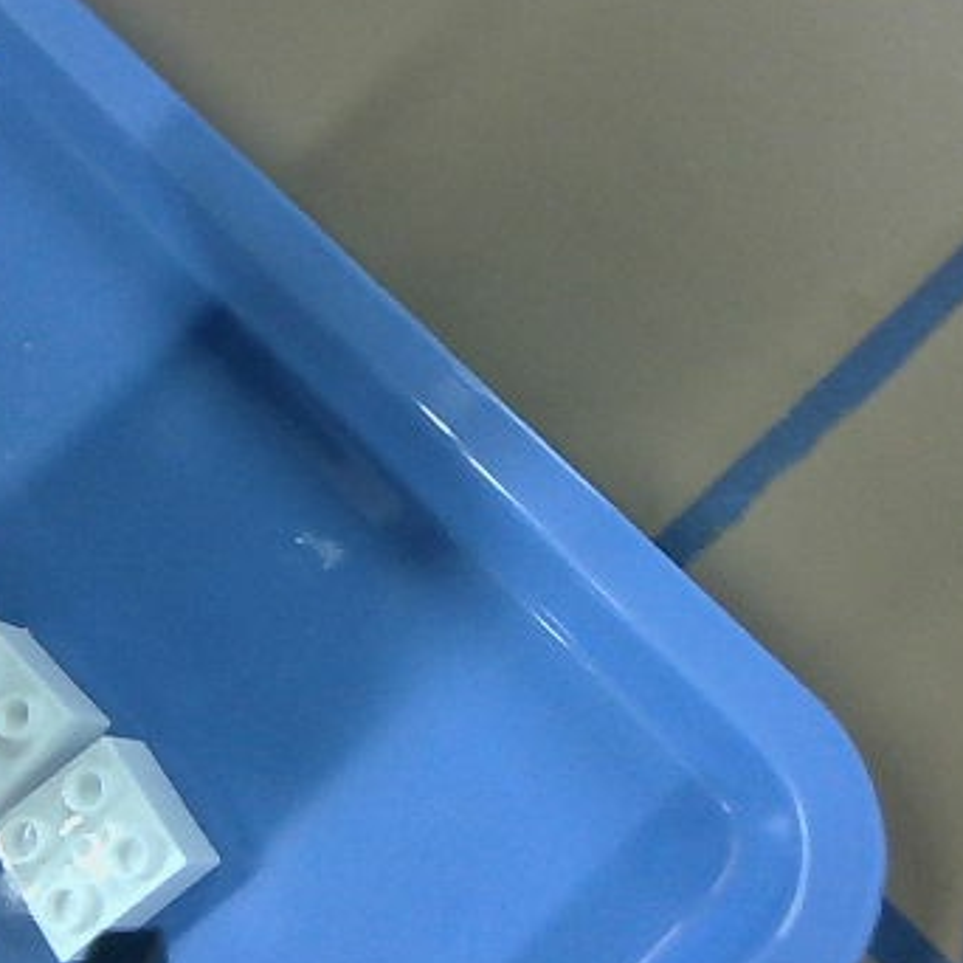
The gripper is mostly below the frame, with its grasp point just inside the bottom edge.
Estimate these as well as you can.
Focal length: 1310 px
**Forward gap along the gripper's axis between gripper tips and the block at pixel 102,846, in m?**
0.099 meters.

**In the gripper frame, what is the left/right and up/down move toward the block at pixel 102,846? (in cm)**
Left by 8.4 centimeters; down by 2.6 centimeters.

